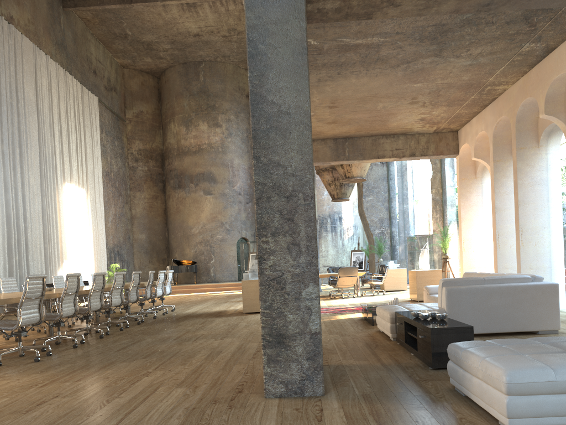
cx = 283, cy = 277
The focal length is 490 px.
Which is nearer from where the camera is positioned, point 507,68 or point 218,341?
point 218,341

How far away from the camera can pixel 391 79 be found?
7735 millimetres

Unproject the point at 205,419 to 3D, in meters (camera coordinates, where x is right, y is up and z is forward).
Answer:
(-0.50, -0.92, 3.16)

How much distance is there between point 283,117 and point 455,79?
5549mm

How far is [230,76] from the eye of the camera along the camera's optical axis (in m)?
25.0

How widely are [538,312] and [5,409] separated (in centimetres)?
561

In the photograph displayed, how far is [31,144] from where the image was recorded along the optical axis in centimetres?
1545

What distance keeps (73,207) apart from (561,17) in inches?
653

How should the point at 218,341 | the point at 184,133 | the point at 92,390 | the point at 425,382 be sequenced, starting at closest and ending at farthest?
the point at 425,382
the point at 92,390
the point at 218,341
the point at 184,133

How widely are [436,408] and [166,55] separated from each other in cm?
2456

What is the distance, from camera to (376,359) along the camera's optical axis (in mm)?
4806

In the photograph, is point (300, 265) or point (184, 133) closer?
point (300, 265)

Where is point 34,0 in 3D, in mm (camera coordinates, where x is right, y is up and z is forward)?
(-8402, 9390, 16427)

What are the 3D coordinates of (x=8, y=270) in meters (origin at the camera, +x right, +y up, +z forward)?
(-7.92, 0.23, 13.99)

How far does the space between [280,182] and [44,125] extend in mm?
15699

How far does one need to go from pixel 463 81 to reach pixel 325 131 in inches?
130

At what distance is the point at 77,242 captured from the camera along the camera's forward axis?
1824cm

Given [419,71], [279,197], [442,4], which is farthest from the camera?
[419,71]

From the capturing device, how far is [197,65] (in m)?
24.6

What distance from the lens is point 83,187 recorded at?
754 inches

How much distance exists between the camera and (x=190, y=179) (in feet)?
81.4

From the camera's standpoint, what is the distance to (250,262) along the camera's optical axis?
52.2m

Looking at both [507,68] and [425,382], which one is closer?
[425,382]
